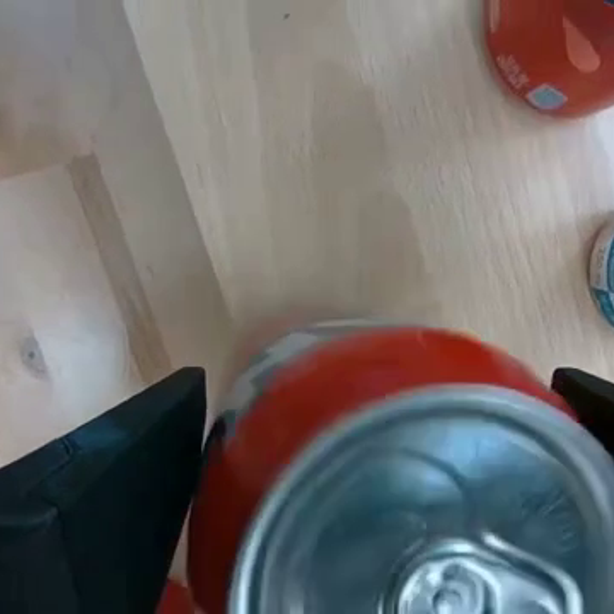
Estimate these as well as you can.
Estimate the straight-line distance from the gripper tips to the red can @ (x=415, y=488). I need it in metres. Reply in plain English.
About 0.042 m from the red can @ (x=415, y=488).
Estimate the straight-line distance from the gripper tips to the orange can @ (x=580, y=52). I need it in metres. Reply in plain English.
About 0.120 m from the orange can @ (x=580, y=52).
